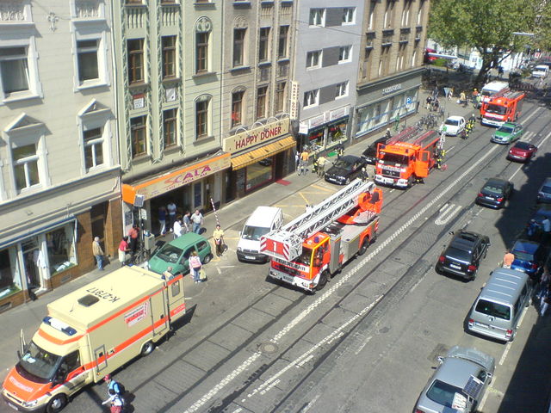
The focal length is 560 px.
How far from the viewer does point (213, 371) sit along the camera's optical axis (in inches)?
821

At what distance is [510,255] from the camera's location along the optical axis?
91.9ft

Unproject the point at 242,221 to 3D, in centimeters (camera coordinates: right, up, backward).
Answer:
(-205, -93, -3444)

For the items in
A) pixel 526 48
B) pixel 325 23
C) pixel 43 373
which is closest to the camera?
pixel 43 373

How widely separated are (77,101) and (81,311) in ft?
33.4

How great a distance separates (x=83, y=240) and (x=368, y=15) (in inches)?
1251

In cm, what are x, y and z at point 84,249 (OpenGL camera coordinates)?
(-930, -212, -2711)

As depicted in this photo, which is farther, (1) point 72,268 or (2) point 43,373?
(1) point 72,268

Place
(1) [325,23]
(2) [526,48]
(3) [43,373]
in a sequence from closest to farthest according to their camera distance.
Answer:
(3) [43,373]
(1) [325,23]
(2) [526,48]

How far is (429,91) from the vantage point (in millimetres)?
74125

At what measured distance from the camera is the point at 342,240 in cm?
2822

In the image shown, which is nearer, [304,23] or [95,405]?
[95,405]

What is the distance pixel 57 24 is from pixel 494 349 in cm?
2253

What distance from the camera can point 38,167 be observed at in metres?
24.0

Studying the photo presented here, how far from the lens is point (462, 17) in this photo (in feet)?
222

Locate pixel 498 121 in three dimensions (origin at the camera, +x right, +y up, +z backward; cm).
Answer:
(2347, 891, -5838)

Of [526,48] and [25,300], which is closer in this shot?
[25,300]

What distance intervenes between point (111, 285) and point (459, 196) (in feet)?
90.2

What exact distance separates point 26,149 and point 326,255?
14.1 meters

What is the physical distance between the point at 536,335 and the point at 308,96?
956 inches

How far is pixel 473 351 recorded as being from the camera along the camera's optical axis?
20.7 m

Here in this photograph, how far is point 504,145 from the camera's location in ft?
174

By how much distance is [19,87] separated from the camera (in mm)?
22500
